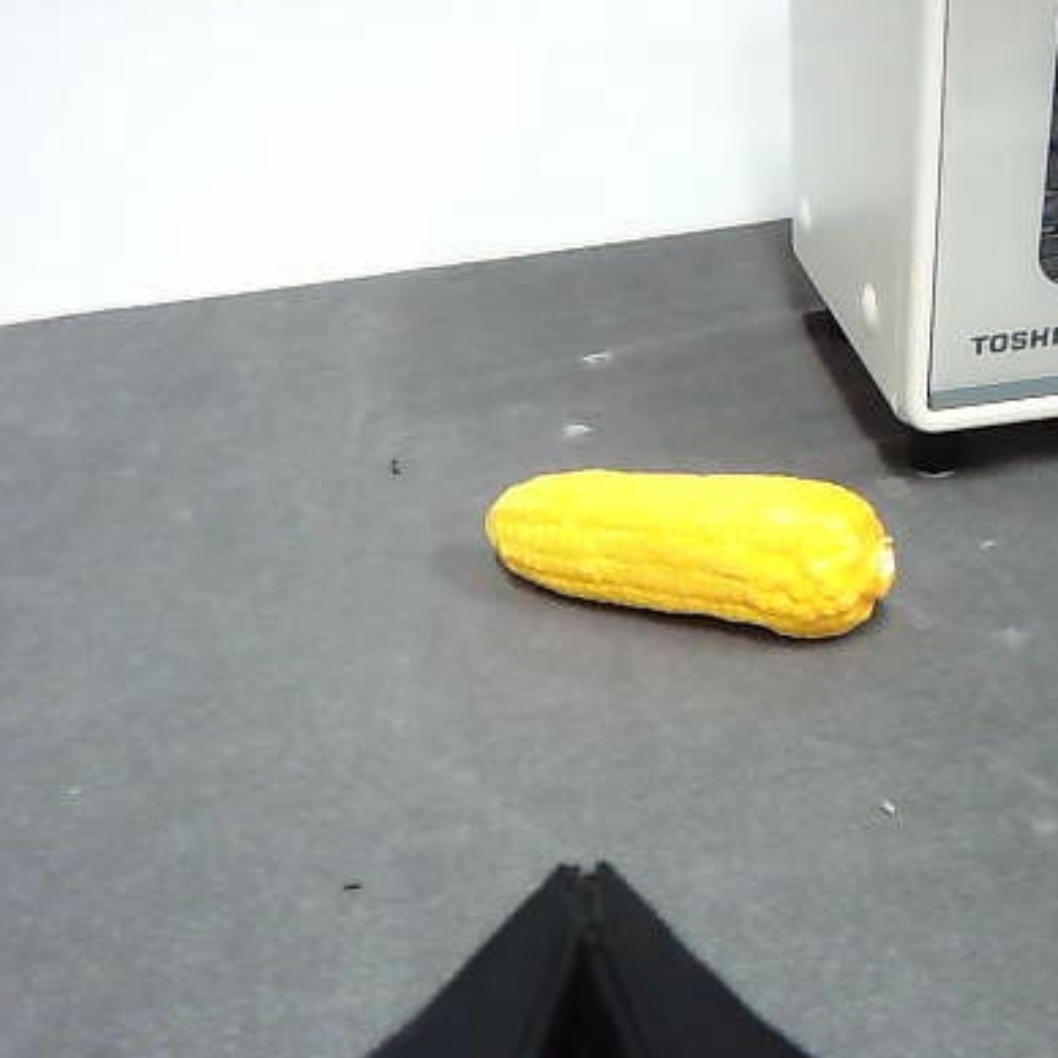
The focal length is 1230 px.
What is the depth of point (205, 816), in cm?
33.7
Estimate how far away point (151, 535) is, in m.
0.48
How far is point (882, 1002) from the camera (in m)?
0.26
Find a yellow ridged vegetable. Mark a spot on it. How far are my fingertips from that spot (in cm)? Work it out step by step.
Where the fingertips would meet: pixel (591, 953), depth ≈ 12.3 cm
Yellow ridged vegetable: pixel (789, 557), depth ≈ 34.9 cm
Ahead = object depth - fingertip depth = 34.9 - 12.3 = 22.6 cm
Right of the fingertips ≈ 5.8 cm
Down from the fingertips ≈ -5.8 cm
Distance = √(ahead² + right² + down²) = √(22.6² + 5.8² + (-5.8)²) = 24.0 cm
